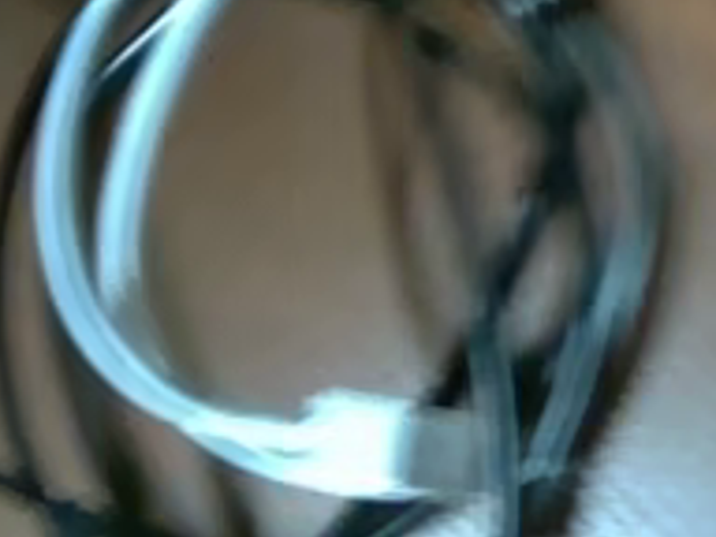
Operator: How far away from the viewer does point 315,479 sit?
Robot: About 8.4 inches
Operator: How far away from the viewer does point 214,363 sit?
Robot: About 9.0 inches
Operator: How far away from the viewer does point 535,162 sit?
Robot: About 7.7 inches
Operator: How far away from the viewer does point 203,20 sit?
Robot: About 9.1 inches
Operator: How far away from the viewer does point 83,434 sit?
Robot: About 9.6 inches
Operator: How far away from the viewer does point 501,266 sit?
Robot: About 7.8 inches
